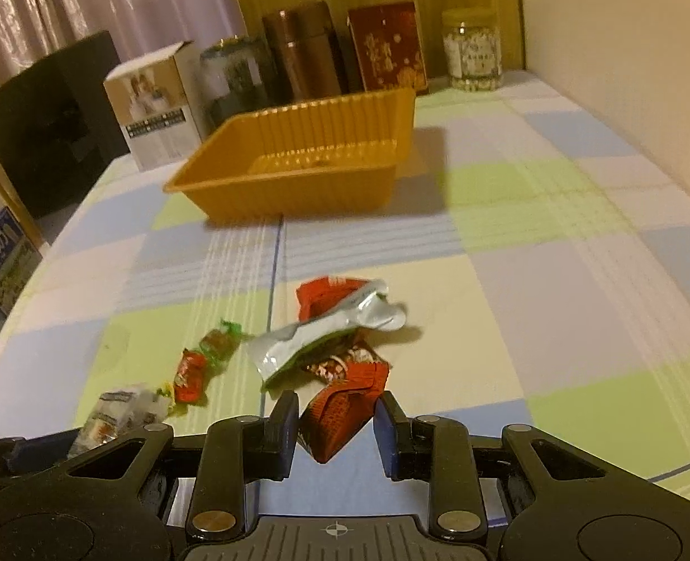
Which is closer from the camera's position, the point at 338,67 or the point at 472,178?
the point at 472,178

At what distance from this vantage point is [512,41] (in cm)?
67.3

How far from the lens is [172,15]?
1.26 m

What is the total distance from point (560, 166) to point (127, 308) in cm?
50.5

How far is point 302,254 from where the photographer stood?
400mm

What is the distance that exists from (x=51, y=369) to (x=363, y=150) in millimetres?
460

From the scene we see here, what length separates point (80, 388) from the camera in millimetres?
320

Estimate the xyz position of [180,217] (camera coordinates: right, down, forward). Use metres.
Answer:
(-0.212, -0.084, 0.510)

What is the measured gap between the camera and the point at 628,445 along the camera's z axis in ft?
0.65

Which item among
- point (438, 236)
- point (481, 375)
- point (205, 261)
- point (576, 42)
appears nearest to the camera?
point (481, 375)

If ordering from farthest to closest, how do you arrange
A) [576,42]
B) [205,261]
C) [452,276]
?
[576,42]
[205,261]
[452,276]

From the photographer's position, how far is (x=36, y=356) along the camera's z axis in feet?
1.19

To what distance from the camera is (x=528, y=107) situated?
0.57 m

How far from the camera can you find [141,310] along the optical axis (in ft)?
1.27

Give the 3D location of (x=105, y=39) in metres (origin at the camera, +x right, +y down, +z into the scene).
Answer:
(-0.625, -0.644, 0.838)

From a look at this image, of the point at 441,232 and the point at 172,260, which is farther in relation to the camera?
the point at 172,260

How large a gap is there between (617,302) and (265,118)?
496 millimetres

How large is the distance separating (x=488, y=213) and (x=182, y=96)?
19.52 inches

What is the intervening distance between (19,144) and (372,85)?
2.789ft

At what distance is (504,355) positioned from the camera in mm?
270

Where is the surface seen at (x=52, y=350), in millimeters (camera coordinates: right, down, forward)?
(-313, 71, 365)

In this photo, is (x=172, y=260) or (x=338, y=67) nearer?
(x=172, y=260)

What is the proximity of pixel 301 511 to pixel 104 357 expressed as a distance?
0.25 metres
